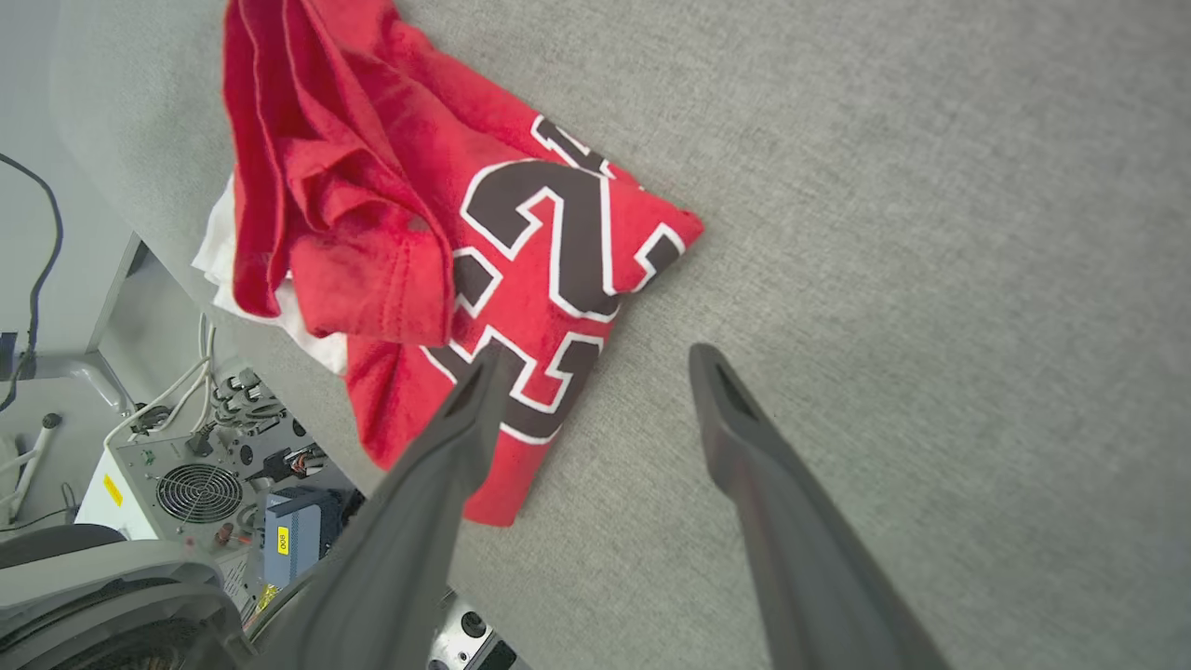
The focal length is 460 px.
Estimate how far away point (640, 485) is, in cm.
16.6
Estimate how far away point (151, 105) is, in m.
0.288
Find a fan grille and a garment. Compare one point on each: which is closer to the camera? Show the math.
Fan grille: pixel (200, 494), depth ≈ 72.6 cm
Garment: pixel (465, 238), depth ≈ 14.9 cm
Depths: 14.9 < 72.6
Closer to the camera: garment
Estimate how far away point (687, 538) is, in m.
0.161
